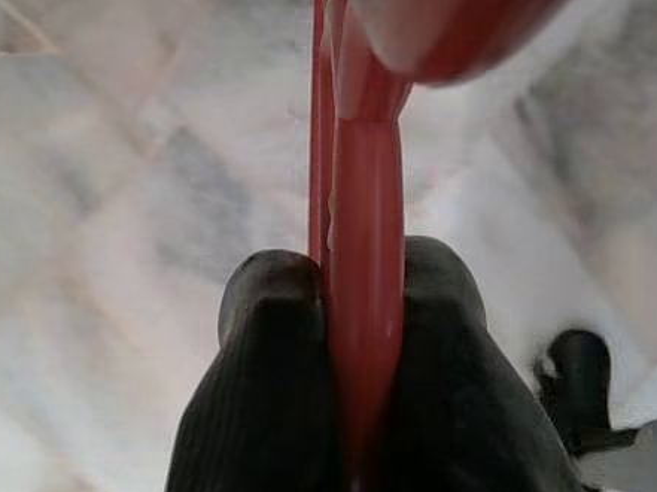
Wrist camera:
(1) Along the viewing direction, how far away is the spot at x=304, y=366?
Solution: Close to 6.2 cm.
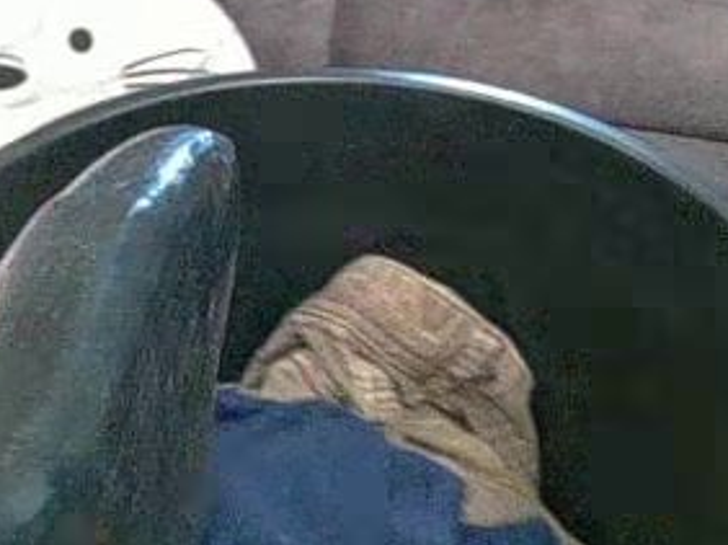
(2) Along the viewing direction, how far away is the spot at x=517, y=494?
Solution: Close to 44.7 cm.
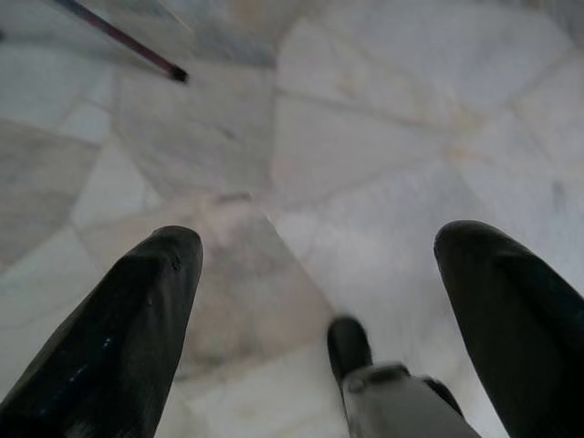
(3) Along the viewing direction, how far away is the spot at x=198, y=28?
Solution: Close to 73.2 cm.
